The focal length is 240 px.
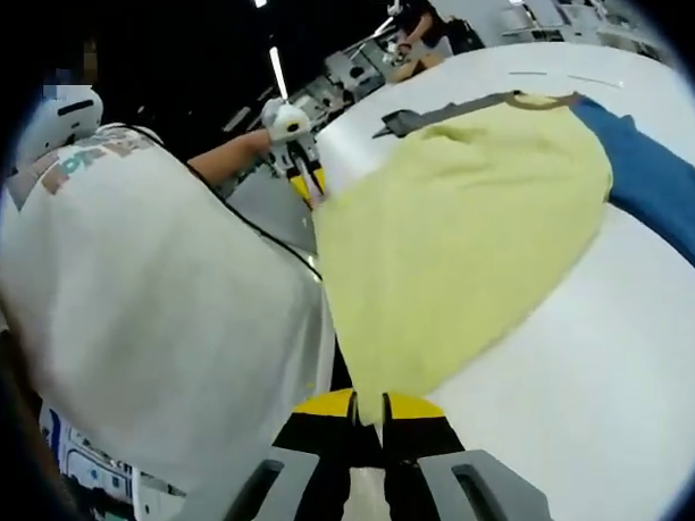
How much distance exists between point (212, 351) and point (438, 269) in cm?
19.3

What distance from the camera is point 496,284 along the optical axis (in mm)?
134

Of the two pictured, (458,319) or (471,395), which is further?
(458,319)

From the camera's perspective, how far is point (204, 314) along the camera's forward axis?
0.175 metres

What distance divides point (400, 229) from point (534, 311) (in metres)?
0.152

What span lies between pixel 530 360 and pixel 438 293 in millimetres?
81

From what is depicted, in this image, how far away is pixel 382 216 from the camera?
0.893 feet

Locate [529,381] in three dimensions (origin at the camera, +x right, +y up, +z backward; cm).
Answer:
(9.3, -6.1, -8.6)

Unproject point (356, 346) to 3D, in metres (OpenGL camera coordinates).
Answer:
(0.006, -0.068, -0.181)

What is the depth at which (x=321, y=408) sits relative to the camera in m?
0.082

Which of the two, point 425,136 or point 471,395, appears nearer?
point 471,395

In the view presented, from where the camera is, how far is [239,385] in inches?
6.65

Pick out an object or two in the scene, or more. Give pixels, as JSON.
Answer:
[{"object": "table", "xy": [487, 75]}, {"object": "blue sleeve", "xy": [658, 192]}]

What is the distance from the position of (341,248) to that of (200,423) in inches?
9.39

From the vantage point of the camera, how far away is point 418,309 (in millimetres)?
163

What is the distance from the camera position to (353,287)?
227mm

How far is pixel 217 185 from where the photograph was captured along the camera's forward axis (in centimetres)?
41.5

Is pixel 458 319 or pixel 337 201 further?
pixel 337 201
